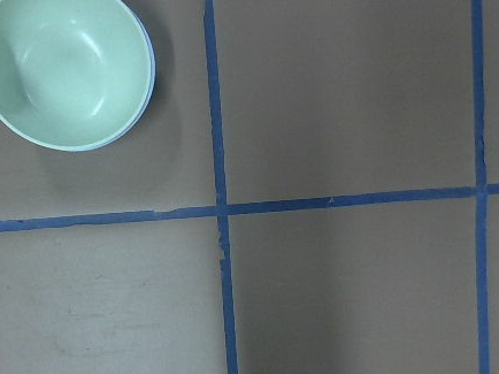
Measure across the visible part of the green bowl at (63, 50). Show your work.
Actual size: about 13.8 cm
Edges: (4, 122), (123, 3)
Size in the image = sqrt((123 - 4)^2 + (122 - 3)^2) = 168 px
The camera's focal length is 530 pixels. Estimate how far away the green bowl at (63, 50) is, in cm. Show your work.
Depth = focal length * actual size / size in the image = 530 * 13.8 / 168 = 43.5 cm
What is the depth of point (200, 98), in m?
0.494
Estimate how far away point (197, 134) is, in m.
0.497
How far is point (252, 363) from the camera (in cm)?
51.5
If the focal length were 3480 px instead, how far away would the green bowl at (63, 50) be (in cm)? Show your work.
Depth = focal length * actual size / size in the image = 3480 * 13.8 / 168 = 285.9 cm
